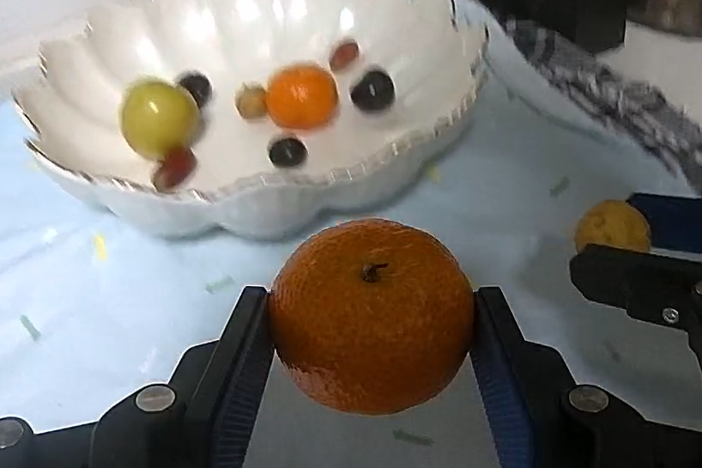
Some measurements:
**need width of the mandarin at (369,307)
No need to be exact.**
Approximately 0.04 meters.

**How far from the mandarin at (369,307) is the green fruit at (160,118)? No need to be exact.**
About 0.22 meters.

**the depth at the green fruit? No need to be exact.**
The camera is 0.28 meters from the green fruit.

